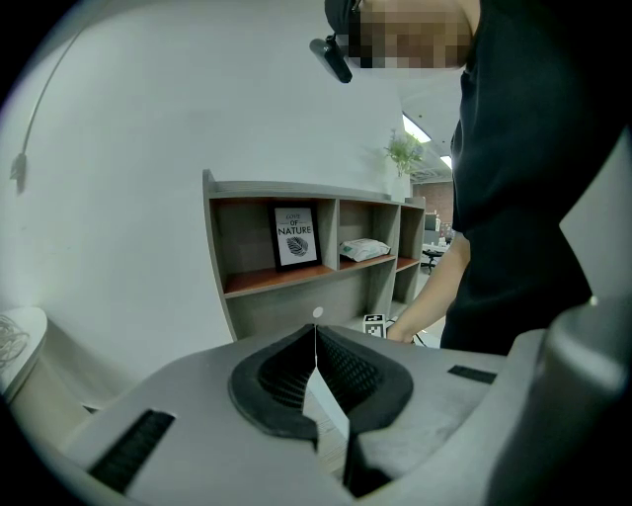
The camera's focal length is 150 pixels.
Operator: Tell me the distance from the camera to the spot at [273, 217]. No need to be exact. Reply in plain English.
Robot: I'd say 42 centimetres.
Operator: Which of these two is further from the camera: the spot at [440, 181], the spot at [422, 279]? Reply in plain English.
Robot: The spot at [440, 181] is more distant.
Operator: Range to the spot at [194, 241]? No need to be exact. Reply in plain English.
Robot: The depth is 34 centimetres.
